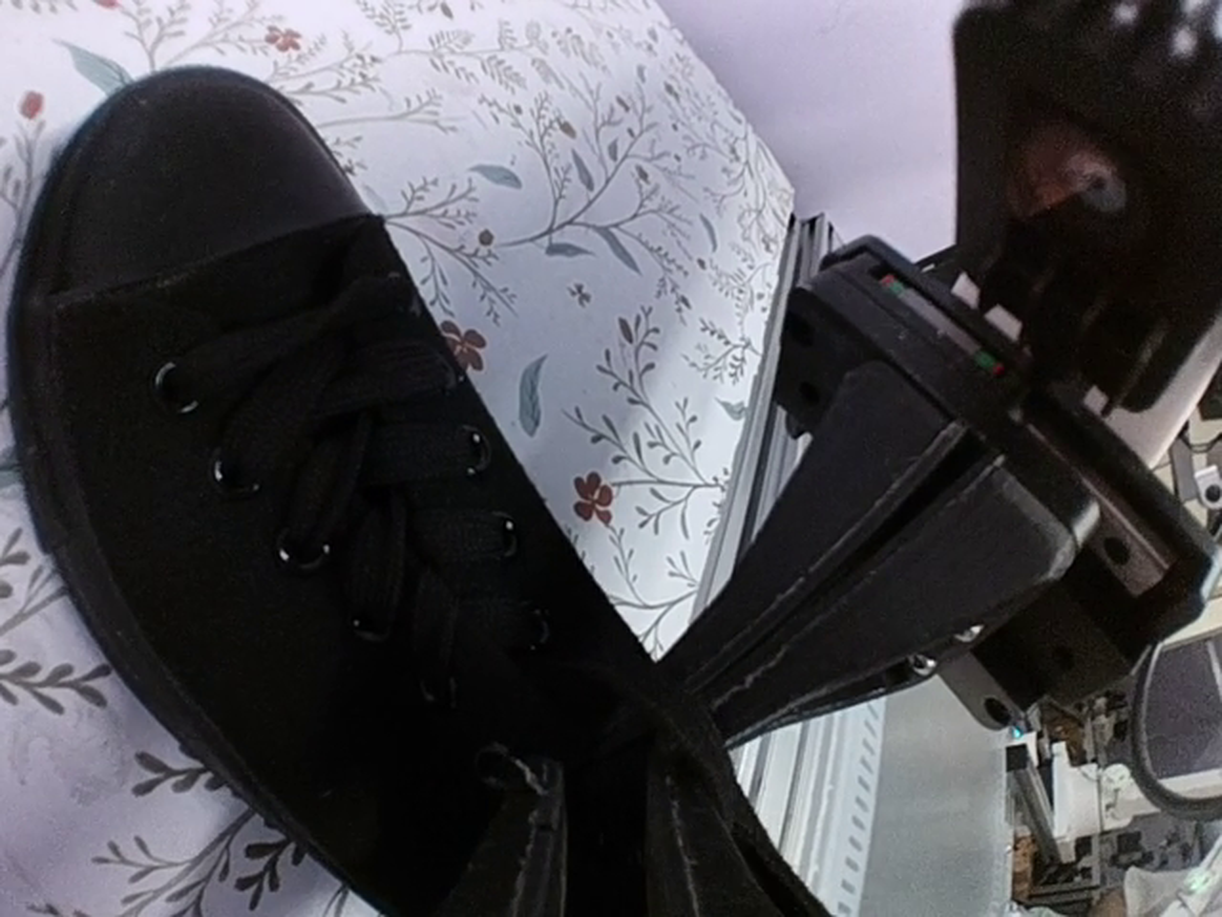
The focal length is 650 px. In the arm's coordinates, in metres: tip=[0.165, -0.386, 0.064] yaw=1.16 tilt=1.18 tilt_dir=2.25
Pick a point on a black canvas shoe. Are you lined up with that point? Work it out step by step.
Black canvas shoe: pixel (298, 533)
Going straight down, the gripper lands at: (607, 779)
Gap right in the picture ≈ -0.047 m
Gap up in the picture ≈ 0.033 m
Picture right, in the arm's axes = (cos(yaw), sin(yaw)) = (cos(1.16), sin(1.16)) = (0.399, 0.917)
Picture up, in the arm's axes = (-sin(yaw), cos(yaw)) = (-0.917, 0.399)
Move = gap right × picture right + gap up × picture up = -0.047 × (0.399, 0.917) + 0.033 × (-0.917, 0.399) = (-0.049, -0.030) m
Goal = tip + move = (0.165, -0.386) + (-0.049, -0.030) = (0.116, -0.416) m
Length of the move = √((-0.049)² + (-0.030)²) = 0.057 m
Lined up (within 0.02 m)? 0.057 ≥ 0.02, so no
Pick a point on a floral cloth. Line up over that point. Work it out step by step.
Floral cloth: pixel (569, 182)
Going straight down, the gripper lands at: (607, 779)
Gap right in the picture ≈ 0.038 m (measured in the arm's xy plane; from this camera angle, the point appears left of the landing spot)
Gap up in the picture ≈ 0.228 m
Picture right, in the arm's axes = (cos(yaw), sin(yaw)) = (cos(1.16), sin(1.16)) = (0.399, 0.917)
Picture up, in the arm's axes = (-sin(yaw), cos(yaw)) = (-0.917, 0.399)
Move = gap right × picture right + gap up × picture up = 0.038 × (0.399, 0.917) + 0.228 × (-0.917, 0.399) = (-0.194, 0.126) m
Goal = tip + move = (0.165, -0.386) + (-0.194, 0.126) = (-0.029, -0.260) m
Length of the move = √((-0.194)² + 0.126²) = 0.231 m
Lined up already (within 0.02 m)? 0.231 ≥ 0.02, so no
